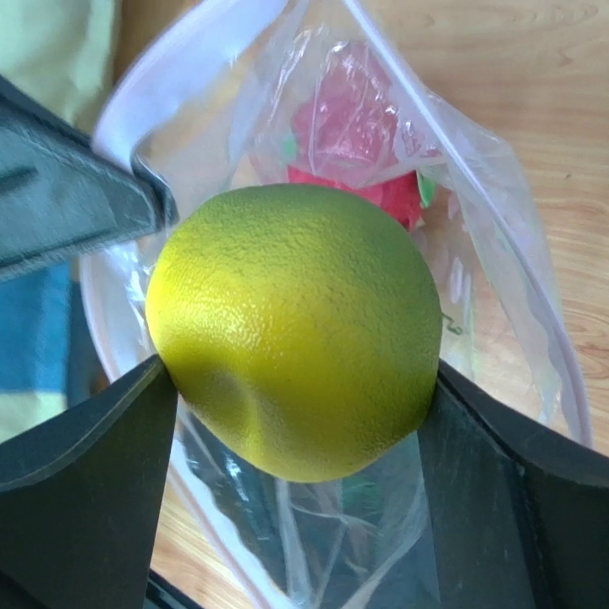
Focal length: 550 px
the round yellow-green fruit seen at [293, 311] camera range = 11.2 centimeters
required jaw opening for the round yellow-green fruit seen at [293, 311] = 6.6 centimeters
